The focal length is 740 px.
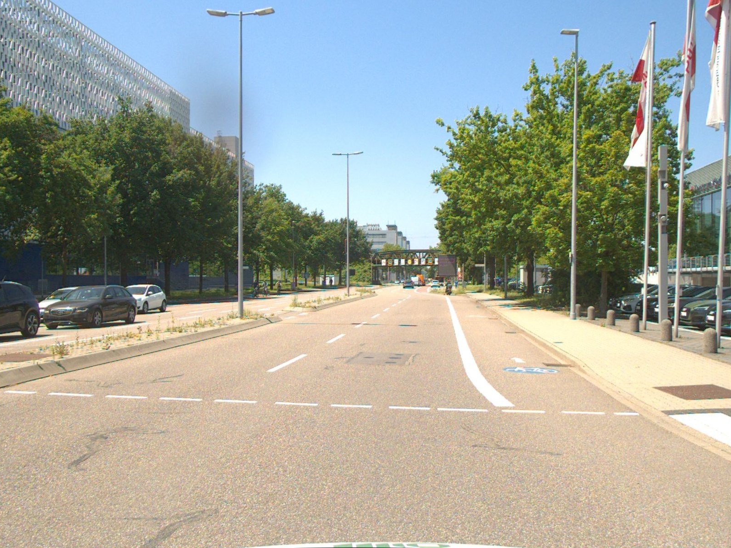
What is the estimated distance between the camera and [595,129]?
3568cm

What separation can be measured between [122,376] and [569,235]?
74.2ft

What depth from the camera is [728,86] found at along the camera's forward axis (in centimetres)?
1608

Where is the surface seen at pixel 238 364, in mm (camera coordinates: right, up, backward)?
(-2299, -1552, -13303)

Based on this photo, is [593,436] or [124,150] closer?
[593,436]

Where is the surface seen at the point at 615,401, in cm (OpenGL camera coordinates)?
(322, -157, -957)

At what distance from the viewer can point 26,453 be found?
6324mm

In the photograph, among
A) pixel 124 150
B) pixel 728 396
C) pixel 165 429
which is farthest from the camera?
pixel 124 150

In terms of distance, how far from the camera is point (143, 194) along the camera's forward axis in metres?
59.3

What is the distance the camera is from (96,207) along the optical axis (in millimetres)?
44361

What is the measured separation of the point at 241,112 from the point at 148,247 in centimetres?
3894

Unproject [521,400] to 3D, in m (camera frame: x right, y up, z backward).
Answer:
(2.05, -1.59, -9.78)

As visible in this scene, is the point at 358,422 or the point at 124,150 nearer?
the point at 358,422

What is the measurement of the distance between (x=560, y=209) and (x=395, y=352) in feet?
48.8

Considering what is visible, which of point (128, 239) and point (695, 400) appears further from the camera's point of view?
point (128, 239)

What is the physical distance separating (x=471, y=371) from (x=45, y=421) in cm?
728

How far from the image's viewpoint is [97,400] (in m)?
9.01

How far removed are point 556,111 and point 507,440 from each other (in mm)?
36420

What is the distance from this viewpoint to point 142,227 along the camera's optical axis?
58.4 metres

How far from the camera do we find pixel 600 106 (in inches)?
1414

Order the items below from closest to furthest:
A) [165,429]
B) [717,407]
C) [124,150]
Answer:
[165,429] < [717,407] < [124,150]

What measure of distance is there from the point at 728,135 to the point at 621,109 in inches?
787

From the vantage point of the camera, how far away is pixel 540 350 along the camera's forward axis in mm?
17244
